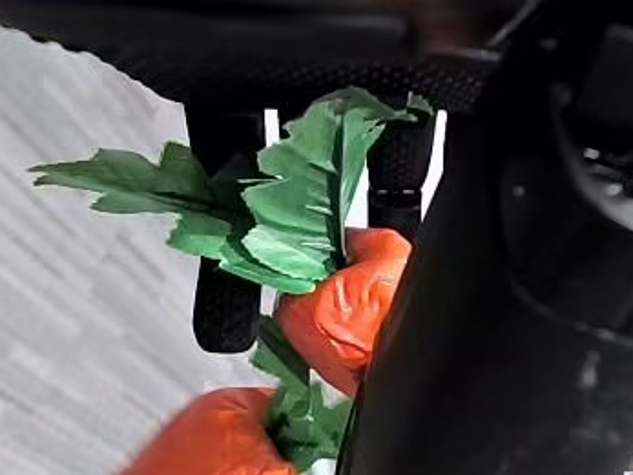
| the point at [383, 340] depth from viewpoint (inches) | 3.1 |
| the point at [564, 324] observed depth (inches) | 2.2 |
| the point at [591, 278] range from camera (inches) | 2.1 |
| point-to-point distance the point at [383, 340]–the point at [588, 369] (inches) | 1.1 |
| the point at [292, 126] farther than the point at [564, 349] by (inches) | 2.4 |
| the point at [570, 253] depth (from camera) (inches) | 2.1 |
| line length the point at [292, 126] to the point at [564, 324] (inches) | 3.0 |
